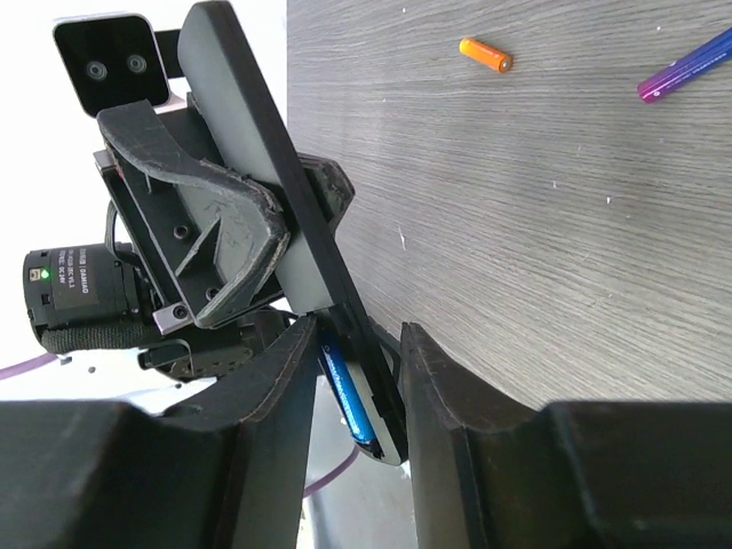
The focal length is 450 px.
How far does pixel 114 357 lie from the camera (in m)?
0.330

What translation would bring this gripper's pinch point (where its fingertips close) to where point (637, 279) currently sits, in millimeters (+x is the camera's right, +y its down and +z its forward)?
(136, -15, 69)

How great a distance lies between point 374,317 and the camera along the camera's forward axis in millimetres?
467

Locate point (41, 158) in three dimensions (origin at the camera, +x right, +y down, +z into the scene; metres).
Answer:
(-0.409, -0.145, 0.555)

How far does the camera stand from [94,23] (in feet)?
0.644

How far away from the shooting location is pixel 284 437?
0.073 m

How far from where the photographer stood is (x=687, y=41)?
18.8cm

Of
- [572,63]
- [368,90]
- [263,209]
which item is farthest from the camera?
[368,90]

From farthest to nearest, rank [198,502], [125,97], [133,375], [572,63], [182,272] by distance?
[133,375], [572,63], [125,97], [182,272], [198,502]

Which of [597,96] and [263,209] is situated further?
[597,96]

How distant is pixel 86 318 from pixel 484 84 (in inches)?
10.89

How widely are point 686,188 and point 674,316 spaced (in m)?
0.058

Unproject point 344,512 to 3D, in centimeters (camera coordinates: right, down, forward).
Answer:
(-3.1, 32.7, 60.9)

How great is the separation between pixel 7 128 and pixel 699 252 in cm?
68.7

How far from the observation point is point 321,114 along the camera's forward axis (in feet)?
1.710

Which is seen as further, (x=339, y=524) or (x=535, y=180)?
(x=339, y=524)

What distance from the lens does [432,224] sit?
35.9 centimetres

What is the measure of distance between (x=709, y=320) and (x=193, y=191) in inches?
8.75

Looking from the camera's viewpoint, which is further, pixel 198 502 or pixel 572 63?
pixel 572 63

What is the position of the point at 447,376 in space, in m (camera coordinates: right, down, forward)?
(0.017, 0.022, 0.094)

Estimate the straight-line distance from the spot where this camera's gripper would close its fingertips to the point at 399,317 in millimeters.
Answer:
276

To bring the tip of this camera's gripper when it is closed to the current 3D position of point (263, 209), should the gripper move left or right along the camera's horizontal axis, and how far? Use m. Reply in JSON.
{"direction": "left", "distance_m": 0.025}

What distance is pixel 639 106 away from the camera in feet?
0.682

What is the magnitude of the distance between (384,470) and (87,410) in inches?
19.60

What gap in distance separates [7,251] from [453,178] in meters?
0.579

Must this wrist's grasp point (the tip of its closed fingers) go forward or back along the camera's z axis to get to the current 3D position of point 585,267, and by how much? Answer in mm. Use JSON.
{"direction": "forward", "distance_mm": 95}

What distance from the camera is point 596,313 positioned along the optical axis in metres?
0.241
